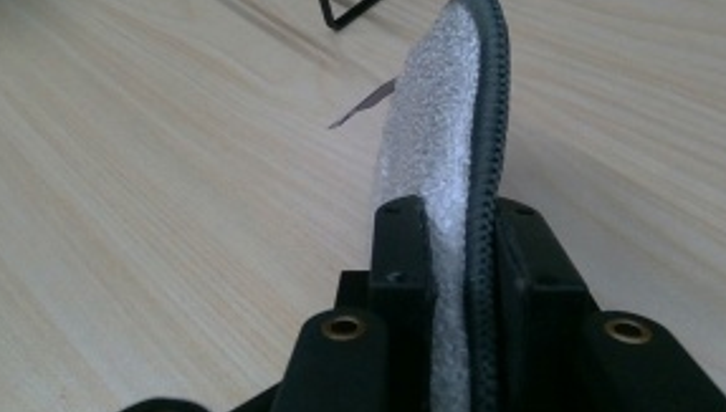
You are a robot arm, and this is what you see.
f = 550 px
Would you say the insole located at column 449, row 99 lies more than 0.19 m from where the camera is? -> No
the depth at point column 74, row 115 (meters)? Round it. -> 0.26 m
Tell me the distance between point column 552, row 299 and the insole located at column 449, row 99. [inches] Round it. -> 2 in
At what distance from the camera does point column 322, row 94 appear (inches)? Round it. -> 9 in
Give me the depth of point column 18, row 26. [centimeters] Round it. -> 30 cm
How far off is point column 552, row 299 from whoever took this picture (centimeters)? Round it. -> 7 cm
